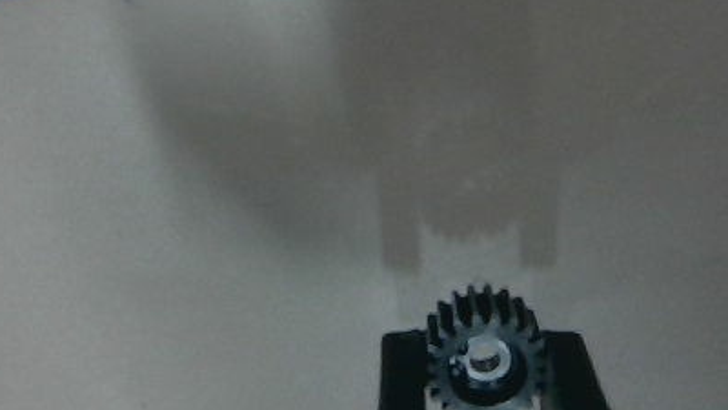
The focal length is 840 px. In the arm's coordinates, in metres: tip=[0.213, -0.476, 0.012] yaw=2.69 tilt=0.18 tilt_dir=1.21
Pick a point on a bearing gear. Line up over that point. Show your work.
Bearing gear: pixel (485, 365)
Going straight down, the gripper lands at: (481, 384)
Offset right in the picture ~ 0.000 m
Offset up in the picture ~ 0.010 m
Picture right, in the arm's axes = (cos(yaw), sin(yaw)) = (cos(2.69), sin(2.69)) = (-0.900, 0.436)
Picture up, in the arm's axes = (-sin(yaw), cos(yaw)) = (-0.436, -0.900)
Move = offset right * picture right + offset up * picture up = 0.000 * (-0.900, 0.436) + 0.010 * (-0.436, -0.900) = (-0.004, -0.009) m
Target = tip + move = (0.213, -0.476) + (-0.004, -0.009) = (0.209, -0.485) m
Distance to move = sqrt((-0.004)**2 + (-0.009)**2) = 0.010 m
Lined up before the move (within 0.02 m)? 0.010 < 0.02, so yes
